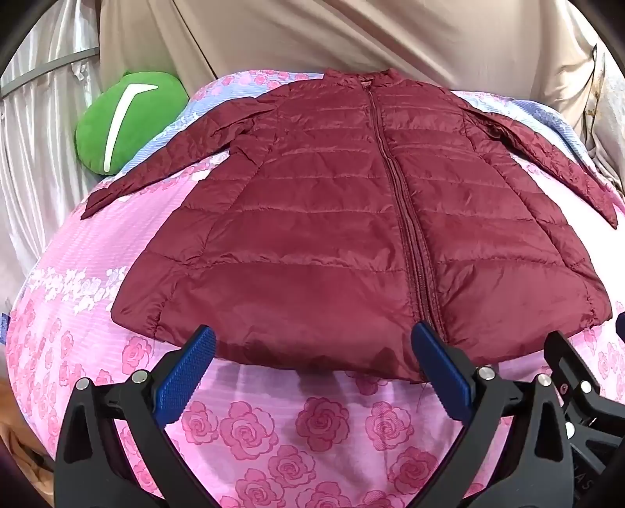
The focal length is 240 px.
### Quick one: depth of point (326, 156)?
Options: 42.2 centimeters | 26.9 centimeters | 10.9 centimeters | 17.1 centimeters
26.9 centimeters

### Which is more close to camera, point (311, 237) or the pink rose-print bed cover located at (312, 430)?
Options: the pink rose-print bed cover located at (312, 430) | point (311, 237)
the pink rose-print bed cover located at (312, 430)

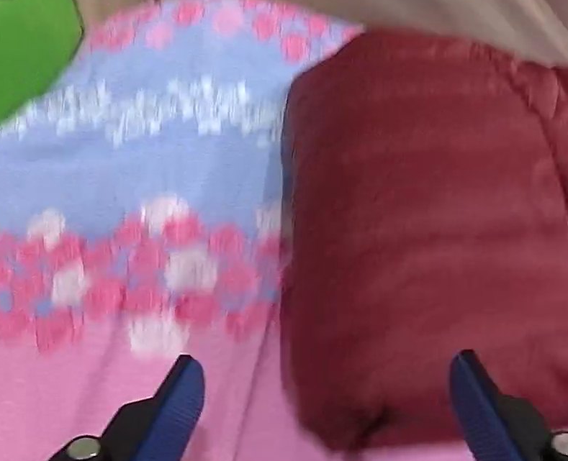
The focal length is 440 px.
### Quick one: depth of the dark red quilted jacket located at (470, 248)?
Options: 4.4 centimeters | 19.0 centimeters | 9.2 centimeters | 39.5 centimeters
19.0 centimeters

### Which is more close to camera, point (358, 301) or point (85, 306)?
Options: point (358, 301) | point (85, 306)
point (358, 301)

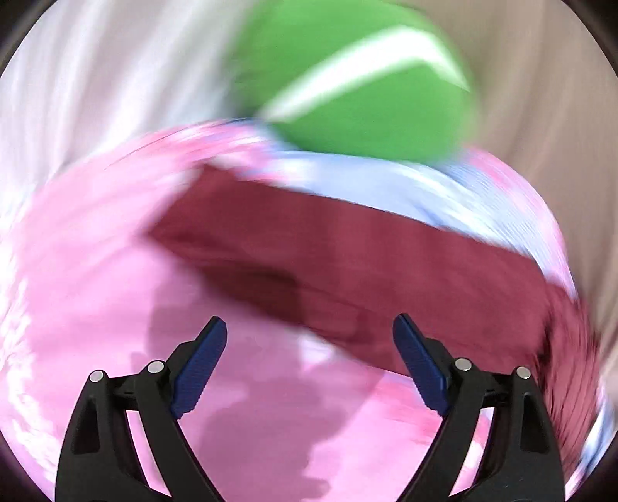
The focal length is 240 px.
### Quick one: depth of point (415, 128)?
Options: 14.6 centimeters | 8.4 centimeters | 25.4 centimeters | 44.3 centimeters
25.4 centimeters

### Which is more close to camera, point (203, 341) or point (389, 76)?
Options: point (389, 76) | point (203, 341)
point (203, 341)

